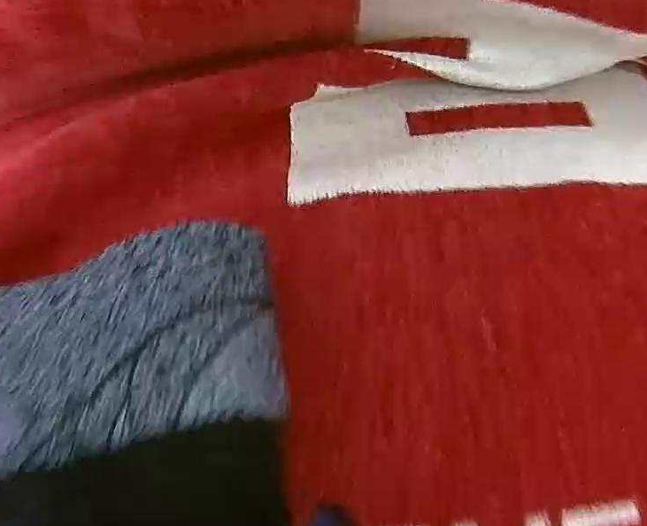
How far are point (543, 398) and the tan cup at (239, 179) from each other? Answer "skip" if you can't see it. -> skip
Let me know the depth of point (546, 22). -> ~17.0 cm
Locate a red blanket and estimate the distance from the camera (cm). Answer "skip" if you can't see it. -> (530, 392), 15.4 cm
